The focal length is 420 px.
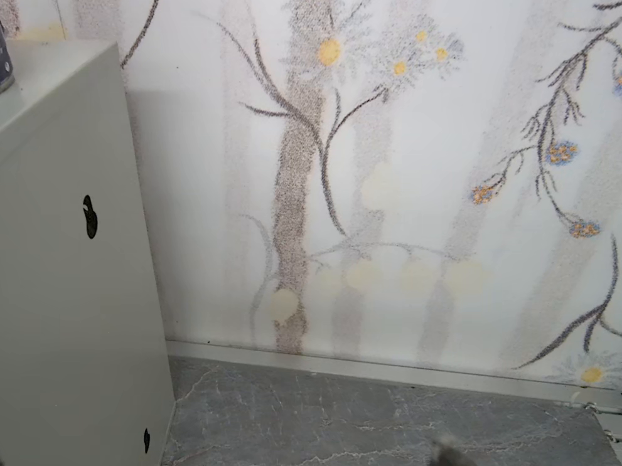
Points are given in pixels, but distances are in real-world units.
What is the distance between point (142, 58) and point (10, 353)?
0.924ft

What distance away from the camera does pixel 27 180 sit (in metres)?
0.155

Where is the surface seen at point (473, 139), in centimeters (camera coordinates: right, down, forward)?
(13.4, -7.6, 41.1)

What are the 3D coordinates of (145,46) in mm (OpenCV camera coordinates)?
(-144, -153, 350)

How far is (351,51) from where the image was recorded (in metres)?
0.365

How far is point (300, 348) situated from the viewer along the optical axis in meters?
0.539

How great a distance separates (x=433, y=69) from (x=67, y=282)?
319 millimetres

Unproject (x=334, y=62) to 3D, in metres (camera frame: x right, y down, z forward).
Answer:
(0.015, -0.133, 0.369)

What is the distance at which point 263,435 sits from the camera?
0.430 metres

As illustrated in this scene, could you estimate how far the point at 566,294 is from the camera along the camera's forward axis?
0.502m

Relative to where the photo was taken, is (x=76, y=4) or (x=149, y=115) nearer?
(x=76, y=4)

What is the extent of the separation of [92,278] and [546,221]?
1.343 ft

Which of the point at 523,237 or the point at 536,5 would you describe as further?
the point at 523,237

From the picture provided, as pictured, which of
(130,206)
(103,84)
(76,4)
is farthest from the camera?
(76,4)

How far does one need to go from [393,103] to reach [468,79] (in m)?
0.057

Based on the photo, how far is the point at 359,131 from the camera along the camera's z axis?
40.2 centimetres

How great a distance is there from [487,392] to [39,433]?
18.62 inches

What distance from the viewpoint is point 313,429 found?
445mm

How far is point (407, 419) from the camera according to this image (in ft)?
1.544

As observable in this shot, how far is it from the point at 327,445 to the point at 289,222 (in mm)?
211

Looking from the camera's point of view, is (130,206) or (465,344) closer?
(130,206)

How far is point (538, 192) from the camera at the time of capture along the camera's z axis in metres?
0.440

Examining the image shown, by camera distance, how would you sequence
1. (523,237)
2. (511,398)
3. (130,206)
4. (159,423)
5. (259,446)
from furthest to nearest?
1. (511,398)
2. (523,237)
3. (259,446)
4. (159,423)
5. (130,206)
